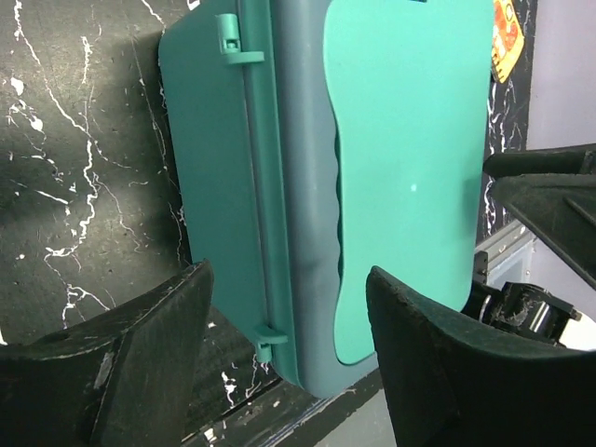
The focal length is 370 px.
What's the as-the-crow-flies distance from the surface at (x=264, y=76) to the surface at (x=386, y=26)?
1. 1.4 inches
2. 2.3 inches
2.
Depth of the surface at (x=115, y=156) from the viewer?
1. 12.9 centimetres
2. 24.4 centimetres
2.
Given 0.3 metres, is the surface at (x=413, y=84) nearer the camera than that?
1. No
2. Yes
2.
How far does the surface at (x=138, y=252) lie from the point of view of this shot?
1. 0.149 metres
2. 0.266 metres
2.
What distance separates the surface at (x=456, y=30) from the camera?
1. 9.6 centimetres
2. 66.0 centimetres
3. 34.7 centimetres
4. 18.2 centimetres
4.
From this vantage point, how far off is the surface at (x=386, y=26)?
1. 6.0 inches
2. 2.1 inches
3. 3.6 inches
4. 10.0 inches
1.
